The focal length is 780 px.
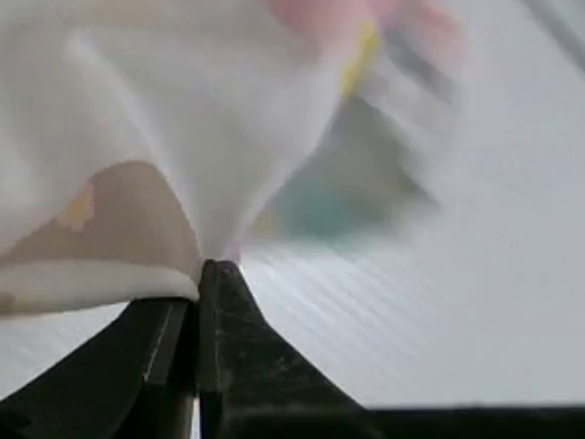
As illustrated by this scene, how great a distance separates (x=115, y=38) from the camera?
7.03 inches

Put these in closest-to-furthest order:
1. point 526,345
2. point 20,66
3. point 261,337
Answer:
point 261,337 → point 20,66 → point 526,345

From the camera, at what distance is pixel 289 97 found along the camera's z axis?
197 millimetres

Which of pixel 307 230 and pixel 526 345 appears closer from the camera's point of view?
pixel 307 230

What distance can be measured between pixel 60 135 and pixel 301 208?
2.75 inches

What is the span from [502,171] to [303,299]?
76 mm

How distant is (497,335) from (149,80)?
13.8 cm

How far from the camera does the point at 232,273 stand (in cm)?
13.3

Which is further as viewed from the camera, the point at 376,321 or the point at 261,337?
the point at 376,321

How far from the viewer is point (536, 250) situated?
25.2 centimetres

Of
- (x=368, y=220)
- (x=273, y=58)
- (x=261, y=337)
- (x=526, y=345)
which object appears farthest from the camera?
(x=526, y=345)

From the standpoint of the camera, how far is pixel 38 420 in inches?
2.83

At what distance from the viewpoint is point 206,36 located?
189mm

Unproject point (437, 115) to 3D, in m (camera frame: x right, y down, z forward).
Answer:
(0.041, -0.030, 0.226)

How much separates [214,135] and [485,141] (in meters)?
0.090

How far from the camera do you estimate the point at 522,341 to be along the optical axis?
0.840 ft

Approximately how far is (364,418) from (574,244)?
0.242 meters

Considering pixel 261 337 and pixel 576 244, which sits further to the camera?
pixel 576 244

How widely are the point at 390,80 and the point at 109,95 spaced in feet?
0.268

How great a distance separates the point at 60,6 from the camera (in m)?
0.174

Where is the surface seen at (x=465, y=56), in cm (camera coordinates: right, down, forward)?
(5.0, -4.7, 22.6)

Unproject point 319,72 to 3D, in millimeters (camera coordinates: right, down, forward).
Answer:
(7, -38, 201)

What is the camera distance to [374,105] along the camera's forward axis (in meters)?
0.217
